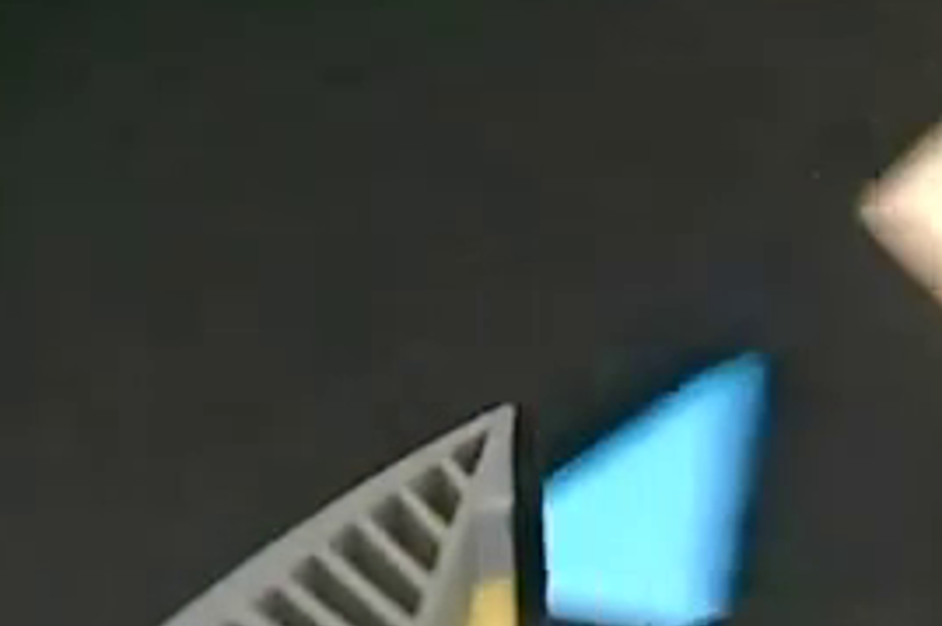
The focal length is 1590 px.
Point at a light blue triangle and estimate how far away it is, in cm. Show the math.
Position in the image: (646, 512)
Edges: (562, 471), (749, 502)
Span in pixels = sqrt((749 - 562)^2 + (502 - 471)^2) = 190 px
Real span: about 2.2 cm
Depth = focal length * real span / span in pixels = 1590 * 2.2 / 190 = 18.4 cm
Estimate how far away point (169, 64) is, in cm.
18.7
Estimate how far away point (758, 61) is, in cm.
17.6
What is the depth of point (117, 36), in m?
0.187
